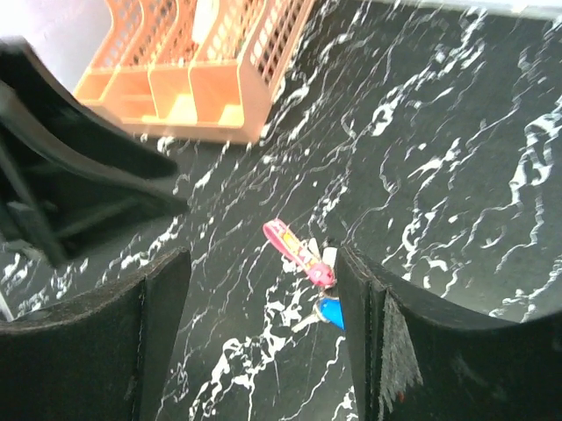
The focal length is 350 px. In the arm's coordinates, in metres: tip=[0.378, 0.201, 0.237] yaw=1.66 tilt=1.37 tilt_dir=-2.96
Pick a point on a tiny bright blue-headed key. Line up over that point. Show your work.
Tiny bright blue-headed key: at (328, 306)
Going straight down, the gripper lands at: (364, 325)
Gap right in the image ~ -0.033 m
Gap up in the image ~ 0.021 m
Image right, in the arm's axes = (cos(yaw), sin(yaw)) = (cos(1.66), sin(1.66)) = (-0.089, 0.996)
Image up, in the arm's axes = (-sin(yaw), cos(yaw)) = (-0.996, -0.089)
Move = gap right * image right + gap up * image up = -0.033 * (-0.089, 0.996) + 0.021 * (-0.996, -0.089) = (-0.018, -0.035) m
Goal = tip + move = (0.378, 0.201) + (-0.018, -0.035) = (0.360, 0.166) m
Length of the move = sqrt((-0.018)**2 + (-0.035)**2) = 0.039 m
Lined up already (within 0.02 m)? 0.039 >= 0.02, so no
